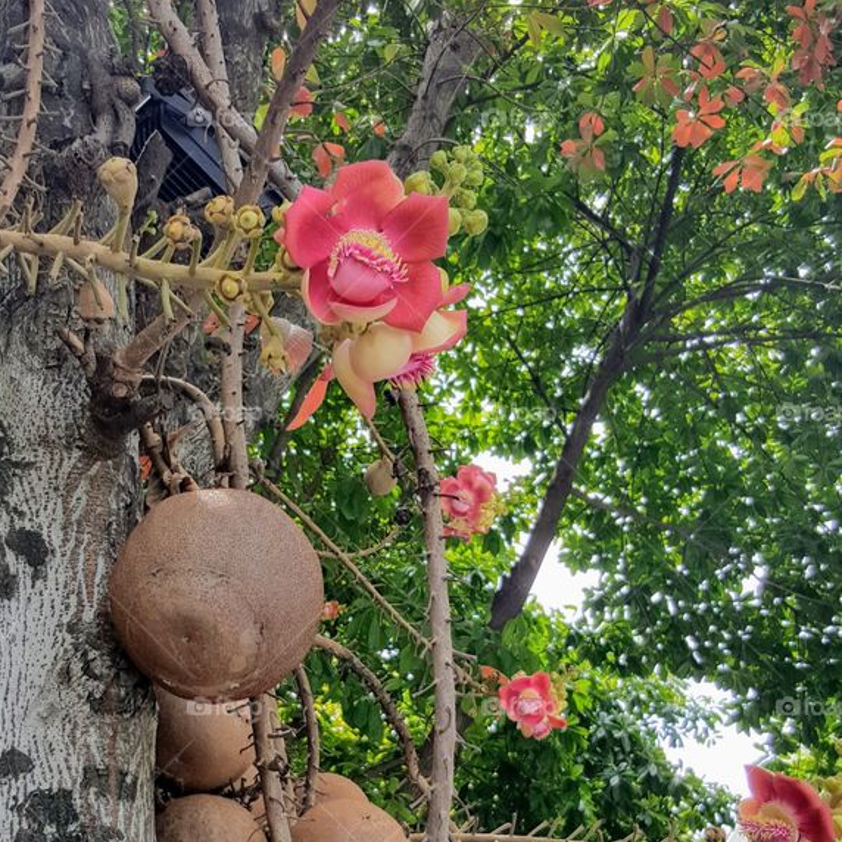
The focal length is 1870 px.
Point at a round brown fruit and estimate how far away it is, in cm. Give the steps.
Location: (215, 595)
Opposite edges: (118, 561), (317, 627)
Size in pixels = sqrt((317 - 118)**2 + (627 - 561)**2) = 210 px
Real size ~ 16.8 cm
Depth = focal length * real size / size in pixels = 1870 * 16.8 / 210 = 149.6 cm
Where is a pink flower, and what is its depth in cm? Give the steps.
Location: (370, 249)
Opposite edges: (298, 192), (442, 306)
Size in pixels = sqrt((442 - 298)**2 + (306 - 192)**2) = 184 px
Real size ~ 13.1 cm
Depth = focal length * real size / size in pixels = 1870 * 13.1 / 184 = 133.1 cm
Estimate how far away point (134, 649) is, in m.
1.512
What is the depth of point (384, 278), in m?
1.324
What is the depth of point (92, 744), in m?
1.505
